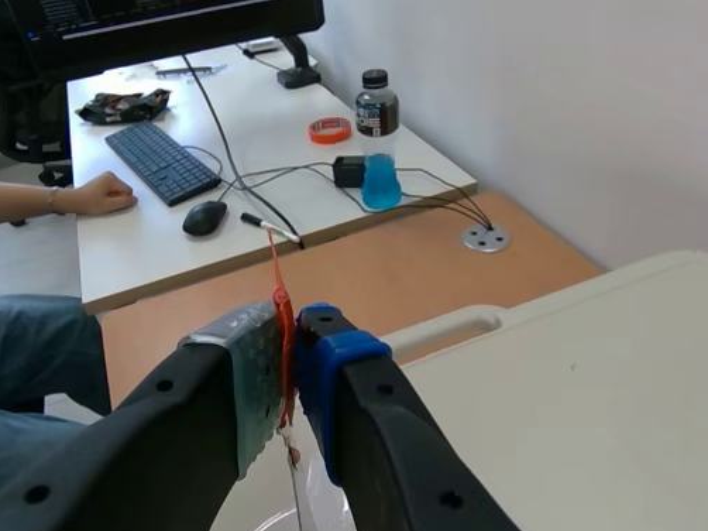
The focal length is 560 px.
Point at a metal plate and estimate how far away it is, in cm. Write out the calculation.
Position in the image: (484, 240)
Edge pixels: (461, 238), (509, 238)
Span in the image = 509 − 461 = 48 px
Real span ≈ 7.4 cm
Depth = focal length × real span / span in the image = 560 × 7.4 / 48 = 86.3 cm
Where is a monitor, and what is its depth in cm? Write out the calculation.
Position in the image: (86, 26)
Edge pixels: (19, 28), (319, 28)
Span in the image = 319 − 19 = 300 px
Real span ≈ 59.1 cm
Depth = focal length × real span / span in the image = 560 × 59.1 / 300 = 110.3 cm
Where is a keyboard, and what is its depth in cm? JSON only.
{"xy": [161, 163], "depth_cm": 112.2}
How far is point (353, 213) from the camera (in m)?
0.937
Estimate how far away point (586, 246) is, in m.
0.816
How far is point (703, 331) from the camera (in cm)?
39.5
